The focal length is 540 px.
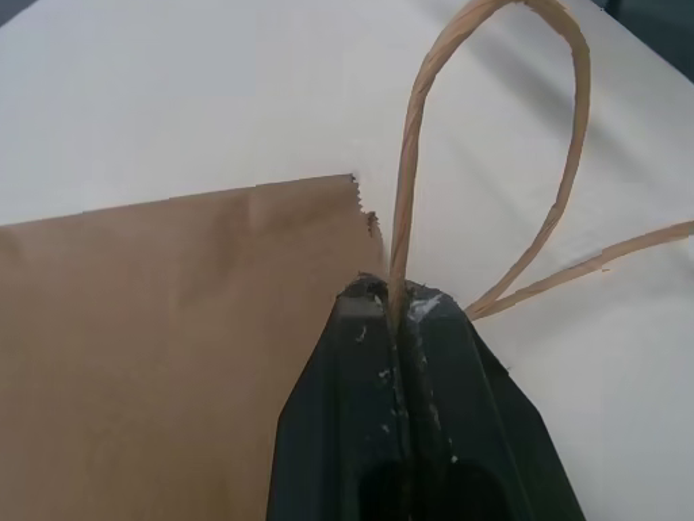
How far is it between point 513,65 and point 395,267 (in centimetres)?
13.4

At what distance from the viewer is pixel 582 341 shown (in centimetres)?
14.7

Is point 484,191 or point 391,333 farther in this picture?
point 484,191

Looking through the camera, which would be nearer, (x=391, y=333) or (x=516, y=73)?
(x=391, y=333)

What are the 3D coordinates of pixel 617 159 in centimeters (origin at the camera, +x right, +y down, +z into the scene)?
(8.7, -3.3, 17.1)

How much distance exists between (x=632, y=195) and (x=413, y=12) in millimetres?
134

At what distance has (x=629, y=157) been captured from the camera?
0.170 m

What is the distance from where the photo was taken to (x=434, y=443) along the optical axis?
60 millimetres

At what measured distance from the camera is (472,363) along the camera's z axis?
6.7cm

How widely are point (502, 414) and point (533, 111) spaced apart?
0.500 feet

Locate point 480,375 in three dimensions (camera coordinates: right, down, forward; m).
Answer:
(0.016, 0.014, 0.066)

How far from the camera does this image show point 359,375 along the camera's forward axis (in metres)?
0.066

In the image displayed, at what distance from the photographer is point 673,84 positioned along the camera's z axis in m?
0.178

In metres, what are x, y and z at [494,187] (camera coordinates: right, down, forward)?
(0.050, -0.025, 0.180)

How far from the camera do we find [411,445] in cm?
6.2

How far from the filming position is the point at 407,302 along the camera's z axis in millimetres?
80

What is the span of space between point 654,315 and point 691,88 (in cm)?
8.4

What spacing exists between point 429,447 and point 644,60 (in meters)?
0.182

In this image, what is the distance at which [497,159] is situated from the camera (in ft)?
0.606
